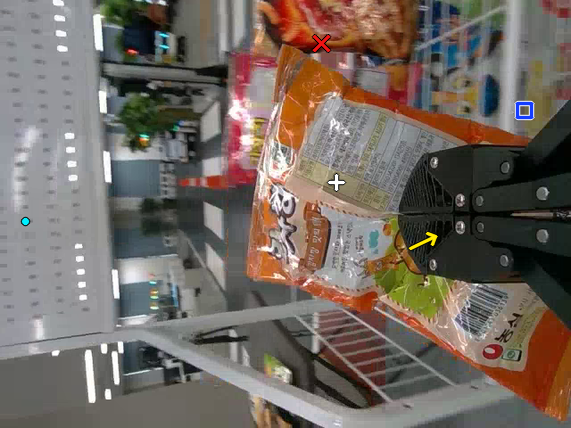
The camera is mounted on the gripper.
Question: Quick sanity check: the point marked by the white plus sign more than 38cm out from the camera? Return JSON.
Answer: {"estimate": false}

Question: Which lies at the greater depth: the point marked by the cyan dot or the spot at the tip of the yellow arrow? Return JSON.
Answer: {"estimate": "point marked by the cyan dot"}

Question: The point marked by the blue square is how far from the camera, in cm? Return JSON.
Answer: {"estimate_cm": 48.5}

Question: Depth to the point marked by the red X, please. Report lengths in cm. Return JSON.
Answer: {"estimate_cm": 42.6}

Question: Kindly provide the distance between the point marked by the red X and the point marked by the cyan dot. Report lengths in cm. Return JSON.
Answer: {"estimate_cm": 40.4}

